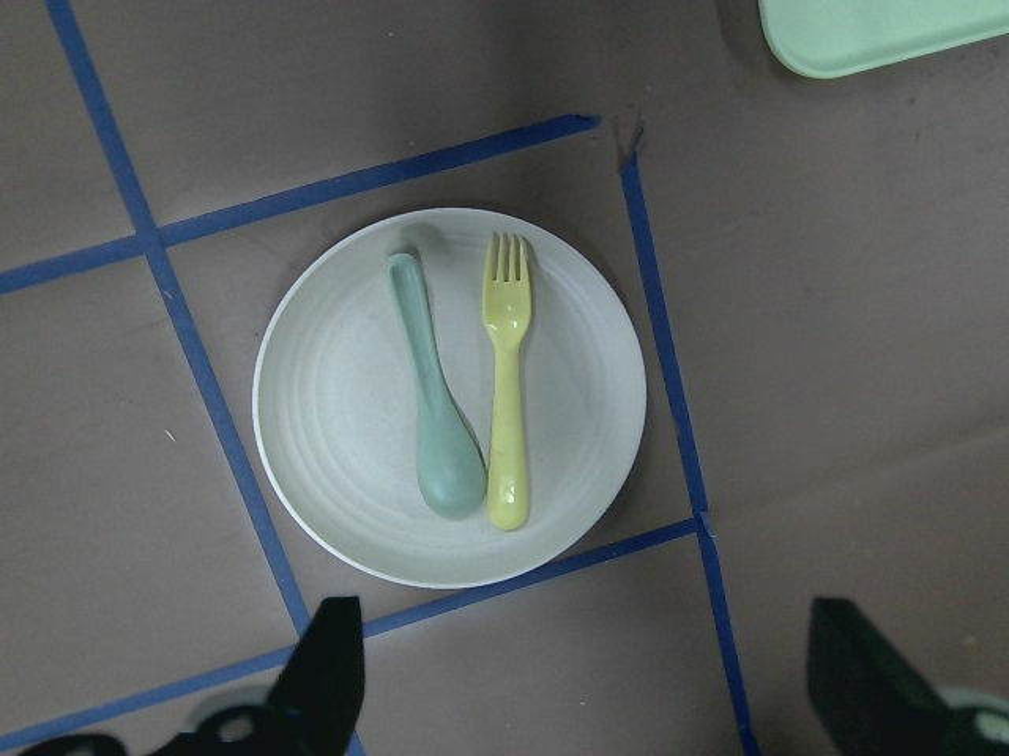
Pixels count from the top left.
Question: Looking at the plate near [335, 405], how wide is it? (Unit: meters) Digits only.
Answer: 0.192

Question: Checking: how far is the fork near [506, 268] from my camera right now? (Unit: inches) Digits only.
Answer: 13.6

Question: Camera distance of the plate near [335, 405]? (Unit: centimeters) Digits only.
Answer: 34.5

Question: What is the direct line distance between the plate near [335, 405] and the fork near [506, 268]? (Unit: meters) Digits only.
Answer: 0.104

